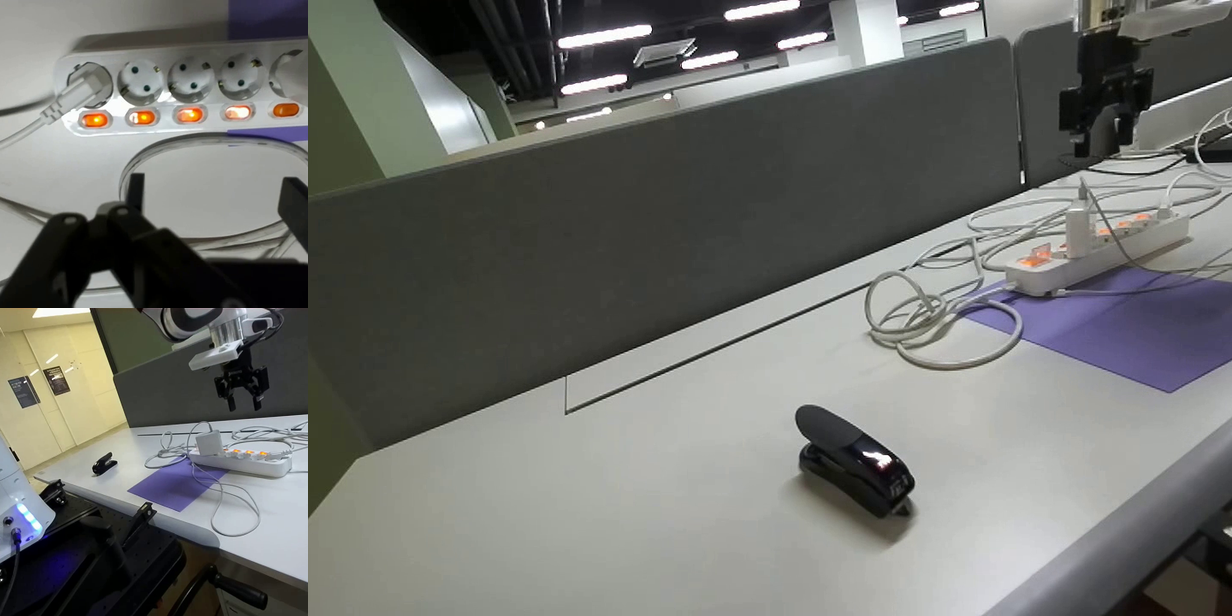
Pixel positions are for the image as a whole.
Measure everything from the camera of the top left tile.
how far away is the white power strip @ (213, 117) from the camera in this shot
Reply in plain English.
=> In camera coordinates, the white power strip @ (213, 117) has a depth of 11 inches.
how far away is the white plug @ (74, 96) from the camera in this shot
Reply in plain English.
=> In camera coordinates, the white plug @ (74, 96) has a depth of 10 inches.
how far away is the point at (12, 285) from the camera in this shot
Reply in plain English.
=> In camera coordinates, the point at (12, 285) has a depth of 3 inches.
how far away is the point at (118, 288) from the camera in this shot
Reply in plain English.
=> In camera coordinates, the point at (118, 288) has a depth of 16 inches.
